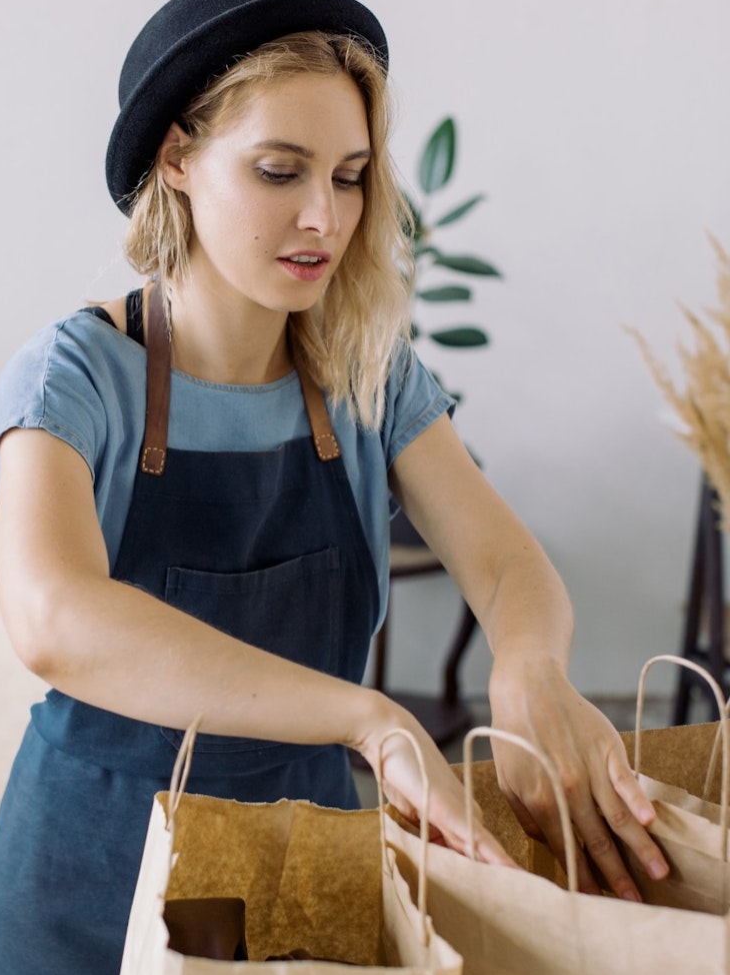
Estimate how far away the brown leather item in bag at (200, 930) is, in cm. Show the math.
Opposite edges: (164, 922), (244, 922)
Real span ≈ 5.4 cm
Span in the image = 244 - 164 = 80 px
Focal length ≈ 1230 px
Depth = focal length × real span / span in the image = 1230 × 5.4 / 80 = 83.0 cm
